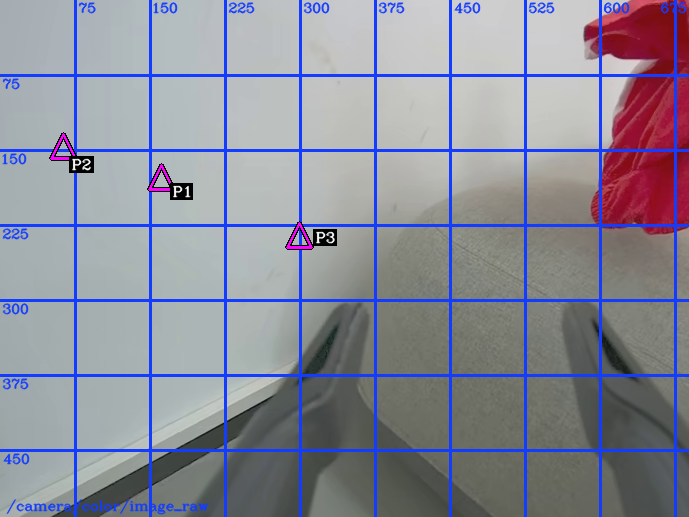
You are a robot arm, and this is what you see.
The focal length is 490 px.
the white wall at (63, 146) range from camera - 37 centimetres.
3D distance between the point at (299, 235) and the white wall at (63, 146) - 23 centimetres.
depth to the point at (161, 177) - 42 centimetres.
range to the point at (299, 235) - 55 centimetres.
